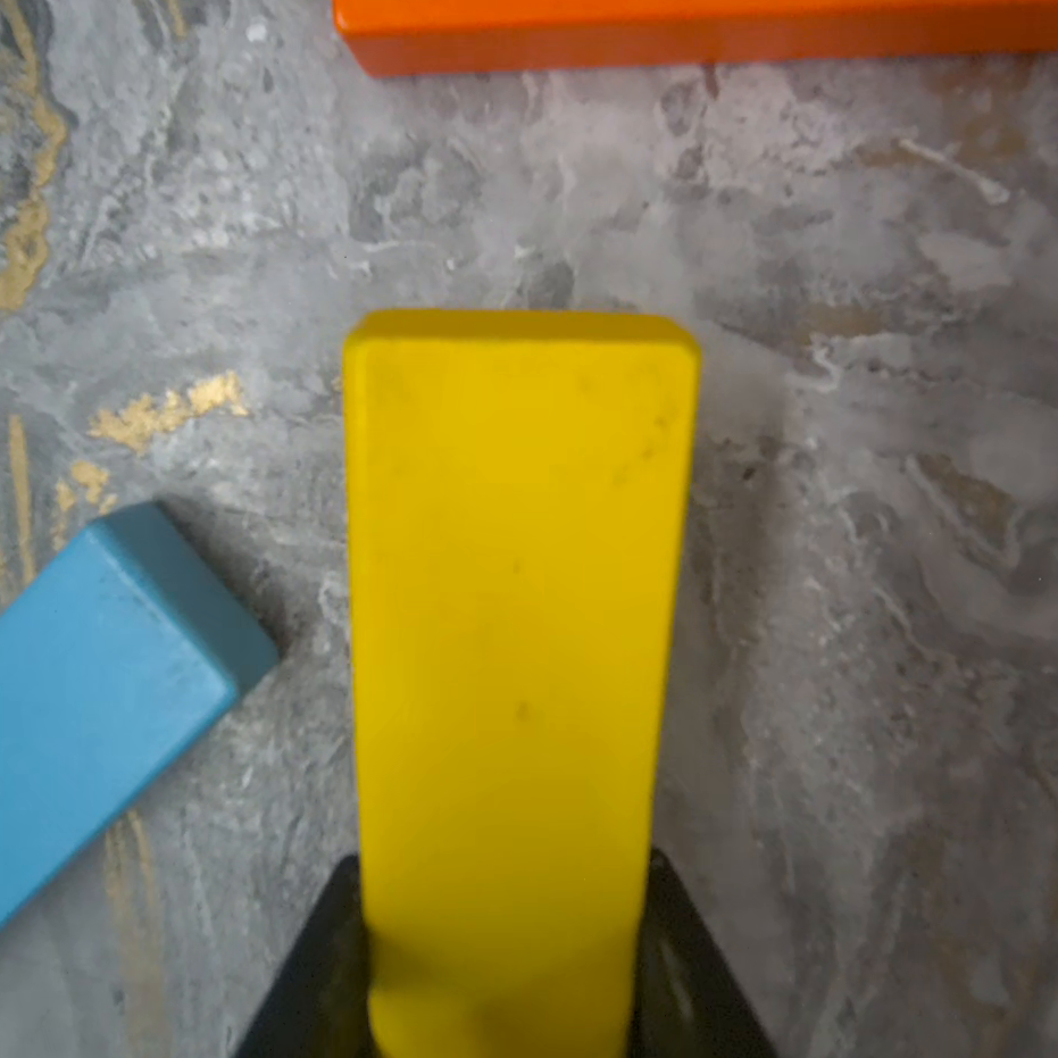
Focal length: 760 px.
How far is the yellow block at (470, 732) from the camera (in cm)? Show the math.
Real size ≈ 2.9 cm
Opposite edges: (355, 731), (659, 735)
Apparent size = √((659 - 355)² + (735 - 731)²) = 304 px
Depth = focal length · real size / apparent size = 760 · 2.9 / 304 = 7.2 cm
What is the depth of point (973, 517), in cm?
10.1
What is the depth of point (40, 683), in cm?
9.9
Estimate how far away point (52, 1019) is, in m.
0.12
